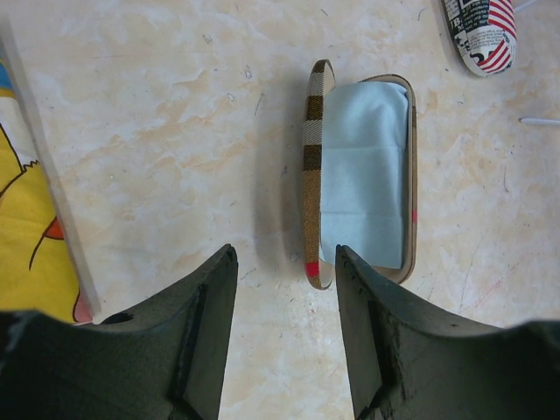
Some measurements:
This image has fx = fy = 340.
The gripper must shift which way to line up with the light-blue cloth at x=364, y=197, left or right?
right
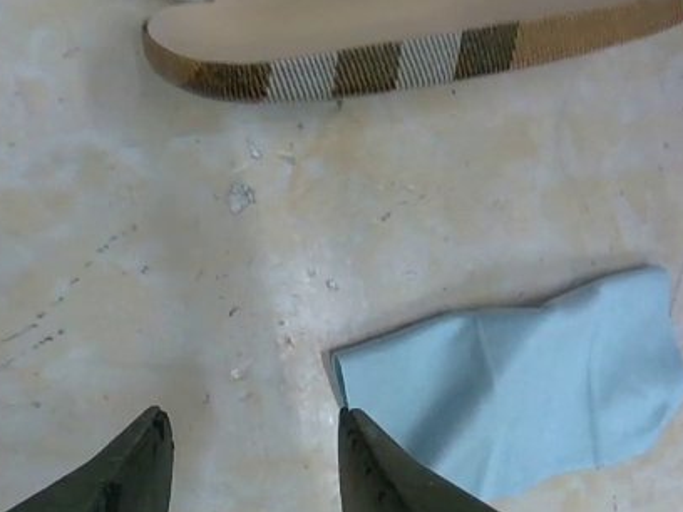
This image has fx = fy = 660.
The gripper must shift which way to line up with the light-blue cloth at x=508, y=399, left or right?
right
